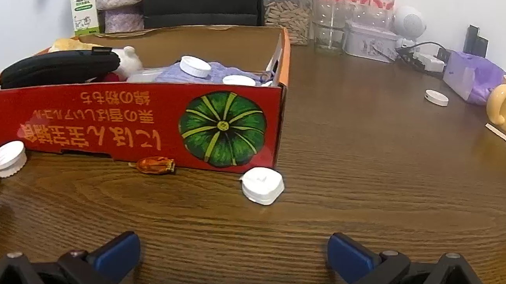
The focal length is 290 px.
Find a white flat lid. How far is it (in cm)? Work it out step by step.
Location: (262, 185)
Edge pixels: (247, 171), (277, 198)
Apparent span = √((277 − 247)² + (198 − 171)²) = 40 px
Real span ≈ 2.9 cm
Distance from the camera = focal length × real span / apparent span = 290 × 2.9 / 40 = 21.0 cm
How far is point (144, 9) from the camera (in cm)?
56.5
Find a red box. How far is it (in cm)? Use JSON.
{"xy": [118, 122], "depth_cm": 20.4}
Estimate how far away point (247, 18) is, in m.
0.543
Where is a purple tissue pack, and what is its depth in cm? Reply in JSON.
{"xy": [471, 80], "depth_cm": 35.5}
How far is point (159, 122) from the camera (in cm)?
19.9
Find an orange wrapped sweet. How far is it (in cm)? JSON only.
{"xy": [155, 165], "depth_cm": 21.0}
